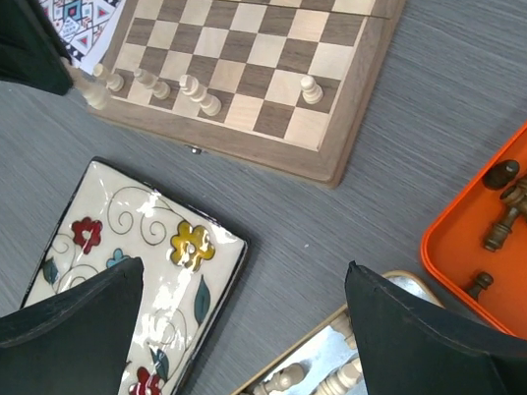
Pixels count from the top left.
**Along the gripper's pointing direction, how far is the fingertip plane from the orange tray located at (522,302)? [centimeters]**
The orange tray located at (522,302): 4.8 cm.

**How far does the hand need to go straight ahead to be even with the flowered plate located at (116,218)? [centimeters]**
Still 17.7 cm.

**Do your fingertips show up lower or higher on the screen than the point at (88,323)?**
In the image, the fingertips appear higher than the point at (88,323).

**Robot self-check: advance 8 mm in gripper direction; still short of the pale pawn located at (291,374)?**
yes

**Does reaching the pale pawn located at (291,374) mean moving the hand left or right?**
The pale pawn located at (291,374)? right.

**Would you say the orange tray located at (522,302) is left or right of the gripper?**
I'm going with right.

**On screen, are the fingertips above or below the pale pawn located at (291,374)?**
In the 2D image, the fingertips are above the pale pawn located at (291,374).

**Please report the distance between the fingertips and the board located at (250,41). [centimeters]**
27.8 cm in a straight line.

